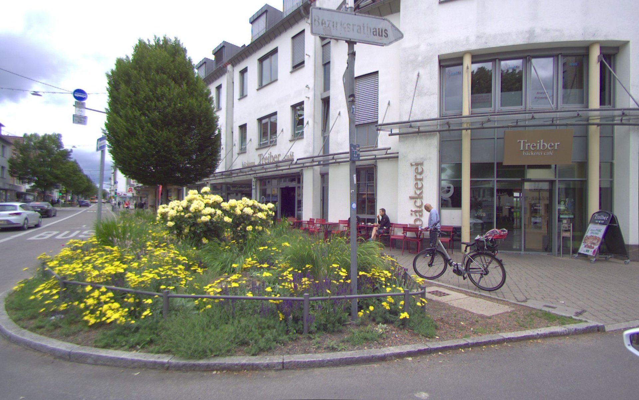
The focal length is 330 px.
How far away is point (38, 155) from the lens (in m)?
44.3

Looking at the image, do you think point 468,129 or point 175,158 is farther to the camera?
point 175,158

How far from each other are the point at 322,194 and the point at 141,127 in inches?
309

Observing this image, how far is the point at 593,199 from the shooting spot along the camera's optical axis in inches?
389

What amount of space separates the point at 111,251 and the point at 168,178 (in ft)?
31.3

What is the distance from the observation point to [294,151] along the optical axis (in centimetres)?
1541

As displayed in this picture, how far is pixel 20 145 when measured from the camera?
142 feet

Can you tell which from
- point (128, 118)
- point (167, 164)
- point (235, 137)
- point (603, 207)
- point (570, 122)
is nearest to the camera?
point (570, 122)

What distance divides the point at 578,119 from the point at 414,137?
5.00 metres

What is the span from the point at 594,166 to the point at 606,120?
1.60m

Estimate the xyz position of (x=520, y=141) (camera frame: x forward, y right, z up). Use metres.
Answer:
(9.87, 5.97, 1.76)

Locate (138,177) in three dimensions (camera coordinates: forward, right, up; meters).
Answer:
(14.33, -8.04, 1.05)

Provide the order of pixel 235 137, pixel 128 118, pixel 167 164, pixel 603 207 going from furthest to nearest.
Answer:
pixel 235 137
pixel 167 164
pixel 128 118
pixel 603 207

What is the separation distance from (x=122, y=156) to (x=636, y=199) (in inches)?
708

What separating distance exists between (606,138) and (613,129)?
28cm

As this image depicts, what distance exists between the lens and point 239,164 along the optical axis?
19.5 m

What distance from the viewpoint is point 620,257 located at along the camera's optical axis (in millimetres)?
9114

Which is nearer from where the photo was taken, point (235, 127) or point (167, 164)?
point (167, 164)

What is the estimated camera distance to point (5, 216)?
16.2m

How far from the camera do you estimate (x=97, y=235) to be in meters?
6.25

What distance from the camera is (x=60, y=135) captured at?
48.3m

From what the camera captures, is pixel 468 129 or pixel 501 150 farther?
pixel 468 129

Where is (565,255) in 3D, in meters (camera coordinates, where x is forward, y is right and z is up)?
(9.91, 7.38, -1.53)
